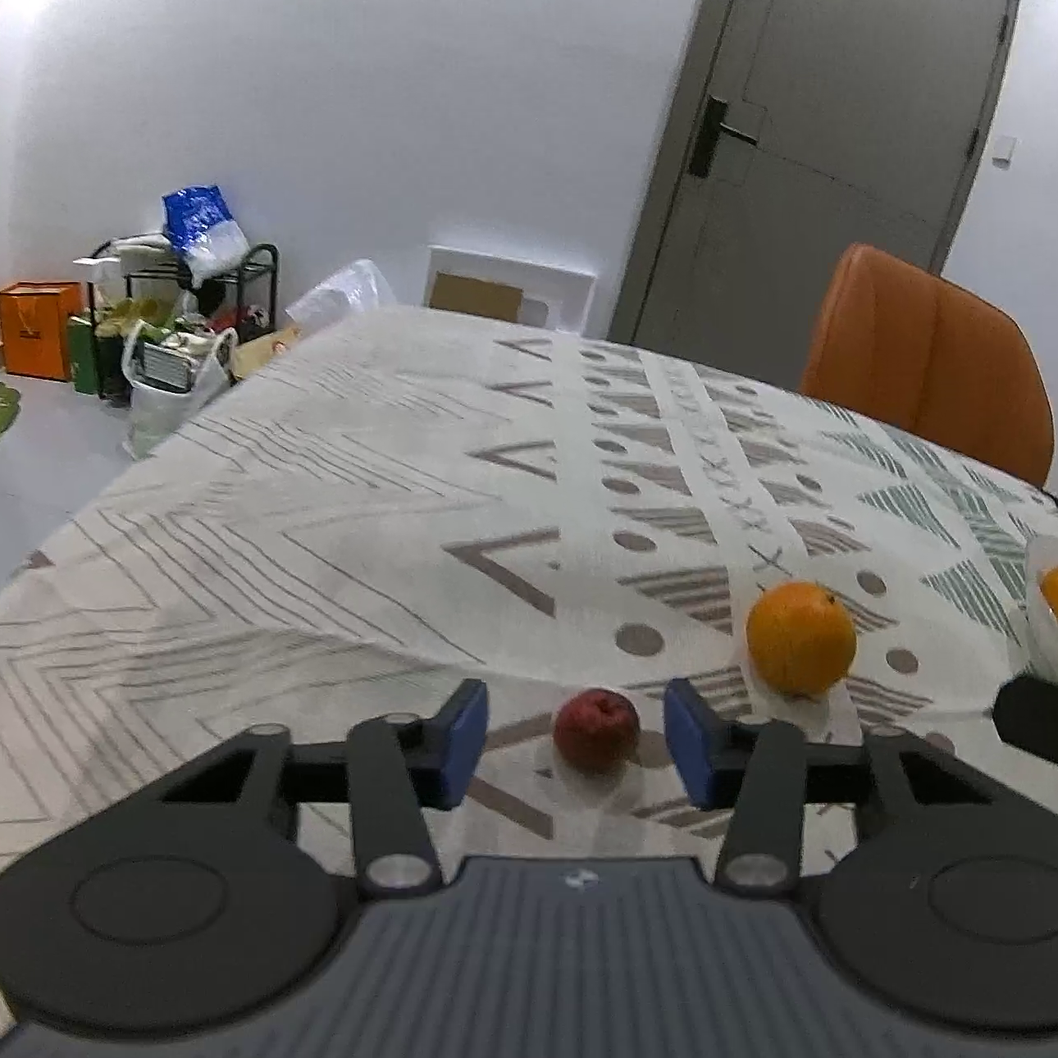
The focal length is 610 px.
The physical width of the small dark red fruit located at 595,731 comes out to 1.0 inches.
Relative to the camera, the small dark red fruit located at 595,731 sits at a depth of 6.4 inches.
